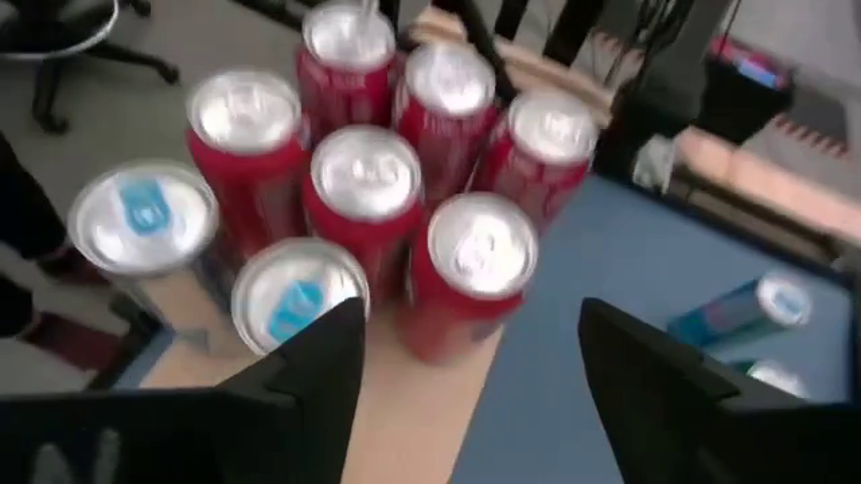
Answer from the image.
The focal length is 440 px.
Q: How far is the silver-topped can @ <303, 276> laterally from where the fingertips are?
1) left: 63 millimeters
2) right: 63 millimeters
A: 1
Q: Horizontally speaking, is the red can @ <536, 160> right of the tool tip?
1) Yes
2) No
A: 1
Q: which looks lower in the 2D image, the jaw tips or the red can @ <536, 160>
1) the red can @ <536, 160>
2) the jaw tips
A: 2
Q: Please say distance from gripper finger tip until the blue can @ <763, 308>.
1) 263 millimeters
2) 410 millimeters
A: 2
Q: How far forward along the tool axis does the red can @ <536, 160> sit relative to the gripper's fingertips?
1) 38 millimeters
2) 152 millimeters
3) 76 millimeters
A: 2
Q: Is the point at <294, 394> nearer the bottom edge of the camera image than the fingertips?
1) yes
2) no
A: 1
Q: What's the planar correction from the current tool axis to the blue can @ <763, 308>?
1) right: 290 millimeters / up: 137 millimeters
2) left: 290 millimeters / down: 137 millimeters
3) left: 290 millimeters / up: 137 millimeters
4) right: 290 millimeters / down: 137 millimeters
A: 4
